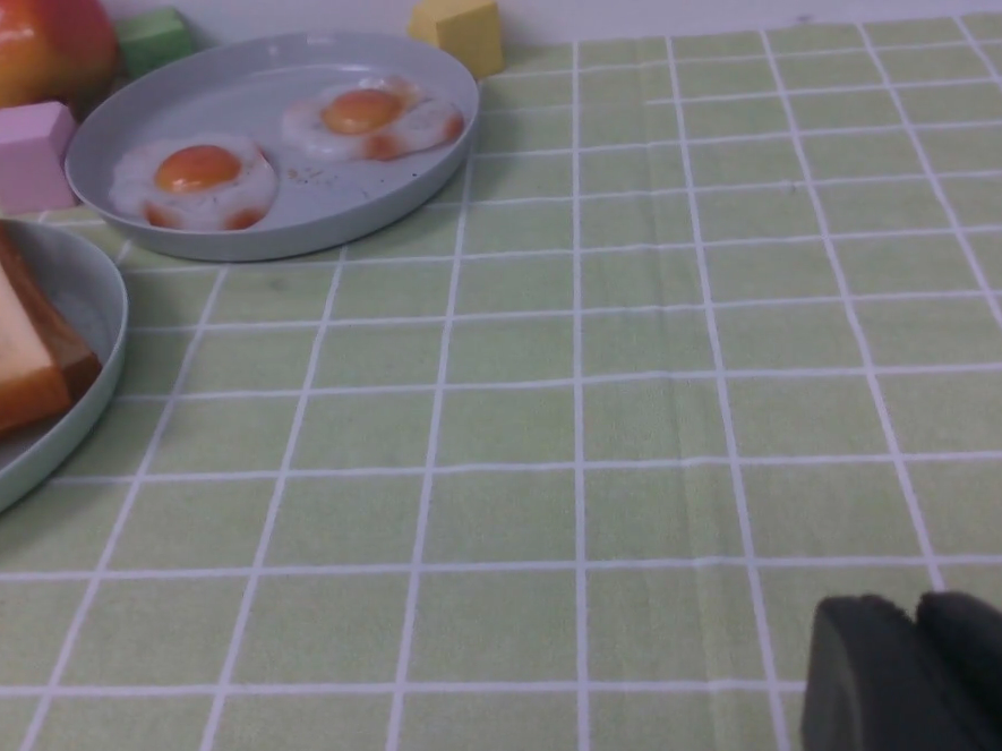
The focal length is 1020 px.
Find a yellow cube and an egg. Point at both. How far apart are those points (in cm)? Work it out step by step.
Yellow cube: at (448, 34), depth ≈ 51.9 cm
Egg: at (373, 119), depth ≈ 49.6 cm
Gap across the image ≈ 6.1 cm
Depth gap = 51.9 − 49.6 = 2.3 cm
Straight-line distance = √(gap across the image² + depth gap²) = √(6.1² + 2.3²) = 6.5 cm
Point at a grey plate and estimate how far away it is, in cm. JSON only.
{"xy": [227, 91], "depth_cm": 54.1}
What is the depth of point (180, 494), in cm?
33.7
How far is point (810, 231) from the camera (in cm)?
41.0
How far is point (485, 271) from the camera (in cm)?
41.3
